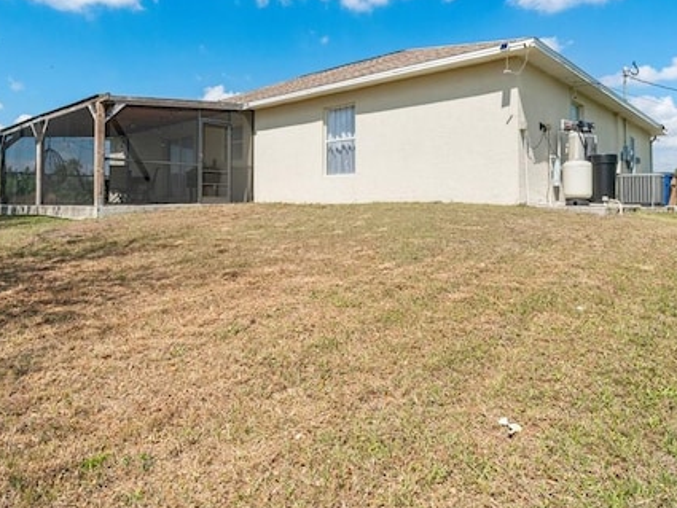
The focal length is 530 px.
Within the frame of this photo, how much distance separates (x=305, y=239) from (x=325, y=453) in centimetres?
458

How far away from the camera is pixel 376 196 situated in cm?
1186

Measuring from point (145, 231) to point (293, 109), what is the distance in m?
6.37

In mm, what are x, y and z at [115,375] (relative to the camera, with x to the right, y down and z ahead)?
(-1447, 783, 3337)

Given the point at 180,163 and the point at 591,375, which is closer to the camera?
the point at 591,375

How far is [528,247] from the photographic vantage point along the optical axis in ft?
21.1

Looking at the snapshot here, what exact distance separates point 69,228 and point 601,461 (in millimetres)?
9378

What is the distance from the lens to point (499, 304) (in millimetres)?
4500

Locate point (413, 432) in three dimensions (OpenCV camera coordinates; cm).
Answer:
(38, 92, 285)

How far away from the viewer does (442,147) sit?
10930mm

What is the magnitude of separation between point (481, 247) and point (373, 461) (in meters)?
4.15

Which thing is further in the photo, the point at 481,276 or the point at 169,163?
the point at 169,163

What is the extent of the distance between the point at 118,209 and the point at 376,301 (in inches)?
367

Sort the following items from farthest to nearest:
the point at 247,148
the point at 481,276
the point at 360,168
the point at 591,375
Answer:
the point at 247,148, the point at 360,168, the point at 481,276, the point at 591,375

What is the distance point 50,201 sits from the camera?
1398 centimetres

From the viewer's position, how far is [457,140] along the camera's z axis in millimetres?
10732

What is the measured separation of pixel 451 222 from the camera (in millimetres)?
7998

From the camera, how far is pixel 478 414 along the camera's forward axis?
3013 mm

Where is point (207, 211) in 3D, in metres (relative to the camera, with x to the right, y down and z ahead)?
(-2.87, -0.95, 11.25)

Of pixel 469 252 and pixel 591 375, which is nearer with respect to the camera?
pixel 591 375

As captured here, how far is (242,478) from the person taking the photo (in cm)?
251

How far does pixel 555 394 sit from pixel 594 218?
705cm

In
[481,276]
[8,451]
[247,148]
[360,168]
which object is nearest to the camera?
[8,451]
